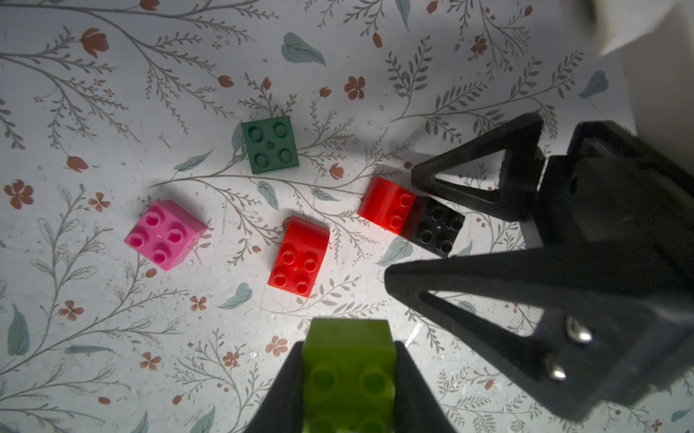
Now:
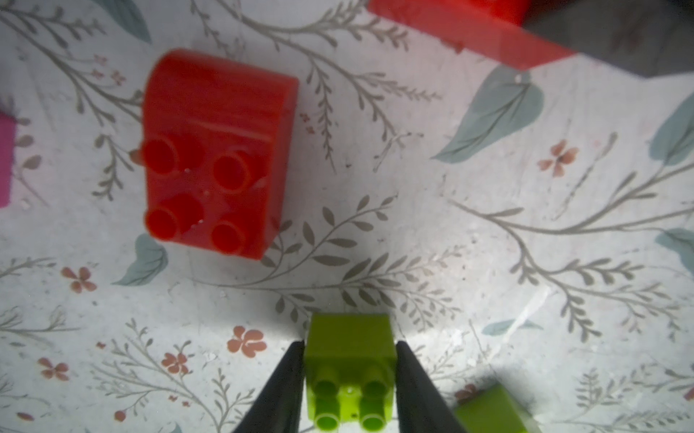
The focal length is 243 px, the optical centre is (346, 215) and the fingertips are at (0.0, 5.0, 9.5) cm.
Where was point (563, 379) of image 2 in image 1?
[431, 375]
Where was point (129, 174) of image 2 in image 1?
[249, 255]
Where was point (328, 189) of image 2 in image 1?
[333, 271]
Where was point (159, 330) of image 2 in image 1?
[230, 336]
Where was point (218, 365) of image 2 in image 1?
[256, 361]
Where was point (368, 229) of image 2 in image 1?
[347, 290]
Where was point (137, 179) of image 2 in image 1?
[252, 257]
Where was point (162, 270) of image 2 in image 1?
[246, 301]
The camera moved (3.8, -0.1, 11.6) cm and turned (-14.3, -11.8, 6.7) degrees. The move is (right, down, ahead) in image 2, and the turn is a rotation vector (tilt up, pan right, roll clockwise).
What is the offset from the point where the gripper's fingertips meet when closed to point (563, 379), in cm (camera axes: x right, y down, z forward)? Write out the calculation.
Match in image 1: (431, 375)
Lens distortion: small, but non-square pixels can throw off triangulation
Depth by eye ≈ 10.8 cm
Right of the camera ≈ 9.7 cm
Down from the camera ≈ 6.9 cm
Offset = (right, down, depth) − fingertips = (9.7, 6.9, 10.8) − (0.0, 5.0, 9.5) = (9.7, 1.9, 1.3) cm
Between the fingers? no
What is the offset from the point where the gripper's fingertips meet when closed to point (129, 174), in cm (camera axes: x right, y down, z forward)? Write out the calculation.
Match in image 1: (249, 255)
Lens distortion: small
Corrected for the turn = (249, 255) rotated by (14.3, 11.8, -6.7) degrees = (306, 201)
Shift in x = 306 − 129 = 177 px
Pixels from centre = 306 − 346 = -40 px
Depth = (focal length × move right − pixels from centre × move ahead) / shift = (243 × 3.8 − (-40) × 11.6) / 177 = (923.4 − (-464)) / 177 = 1387.4 / 177 = 7.8 cm
Right of the camera = (x − centre x) × depth / focal length = (129 − 346) × 7.8 / 243 = -7.0 cm
Down from the camera = (y − centre y) × depth / focal length = (174 − 215) × 7.8 / 243 = -1.3 cm
Offset = (right, down, depth) − fingertips = (-7.0, -1.3, 7.8) − (0.0, 5.0, 9.5) = (-7.0, -6.3, -1.7) cm
Between the fingers? no
